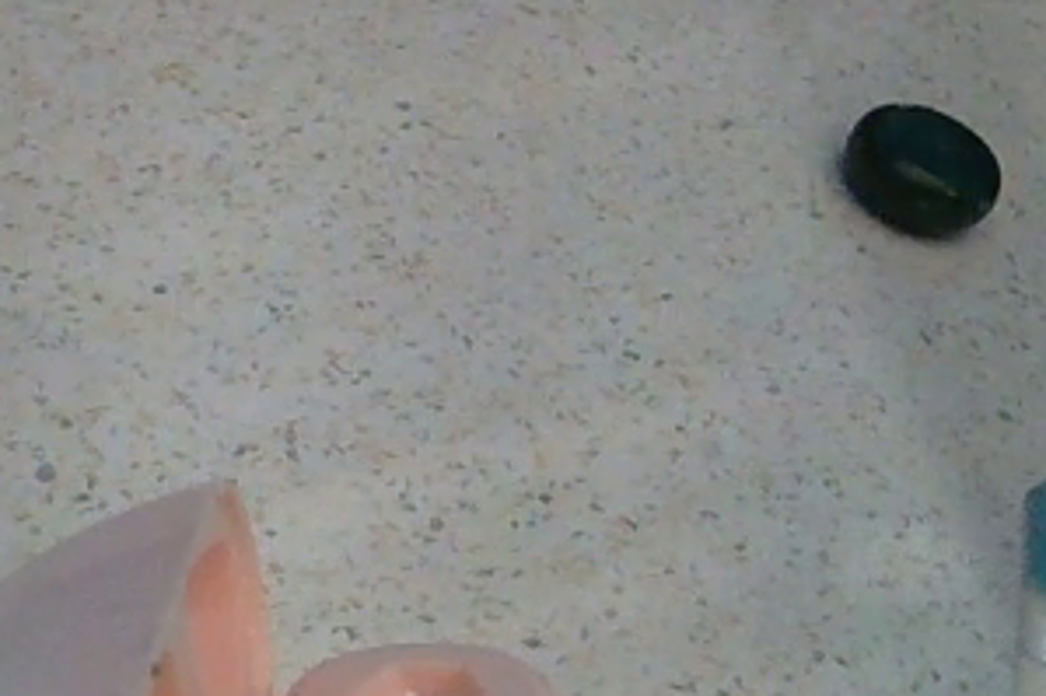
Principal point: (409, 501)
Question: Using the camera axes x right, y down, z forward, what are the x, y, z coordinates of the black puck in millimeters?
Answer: (157, -102, 413)

